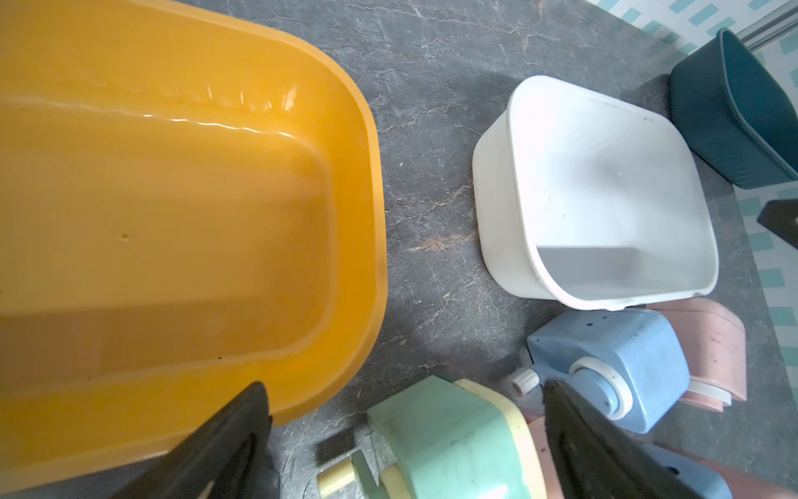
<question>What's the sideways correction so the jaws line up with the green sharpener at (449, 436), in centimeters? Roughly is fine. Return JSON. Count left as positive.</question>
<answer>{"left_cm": -2}</answer>
